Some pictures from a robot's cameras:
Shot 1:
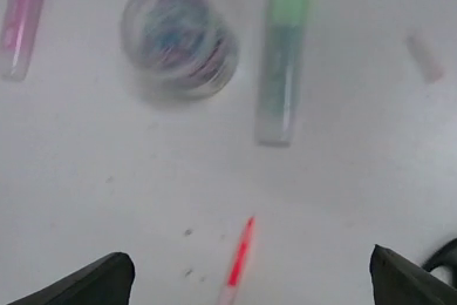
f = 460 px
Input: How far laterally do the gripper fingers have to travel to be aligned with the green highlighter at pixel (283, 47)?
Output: 1.7 cm to the right
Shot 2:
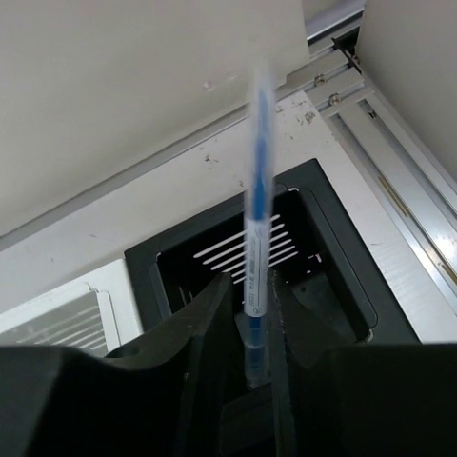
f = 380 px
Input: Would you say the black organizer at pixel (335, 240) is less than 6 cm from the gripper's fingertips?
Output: yep
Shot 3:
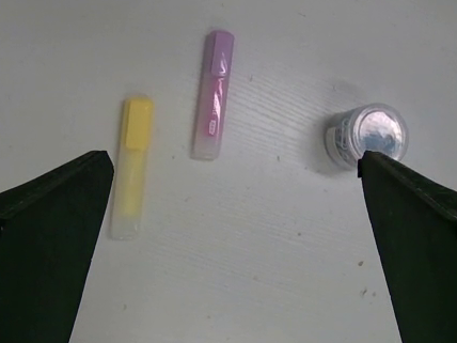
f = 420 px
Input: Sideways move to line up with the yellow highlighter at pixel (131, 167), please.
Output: 9.3 cm to the left
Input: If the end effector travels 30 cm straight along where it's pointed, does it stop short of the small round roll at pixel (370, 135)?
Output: nope
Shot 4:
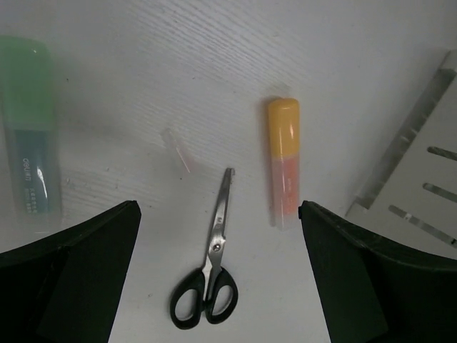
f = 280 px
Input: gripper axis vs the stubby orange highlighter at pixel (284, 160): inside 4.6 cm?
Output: nope
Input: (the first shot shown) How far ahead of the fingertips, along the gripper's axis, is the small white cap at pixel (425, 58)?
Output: 16.8 cm
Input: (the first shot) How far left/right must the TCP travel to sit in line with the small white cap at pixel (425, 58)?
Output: 10.4 cm to the right
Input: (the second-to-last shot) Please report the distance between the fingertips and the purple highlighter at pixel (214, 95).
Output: 22.8 cm
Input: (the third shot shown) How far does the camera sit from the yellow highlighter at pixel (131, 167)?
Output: 34.6 cm
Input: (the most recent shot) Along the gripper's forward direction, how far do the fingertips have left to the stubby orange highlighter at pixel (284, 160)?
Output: 6.5 cm
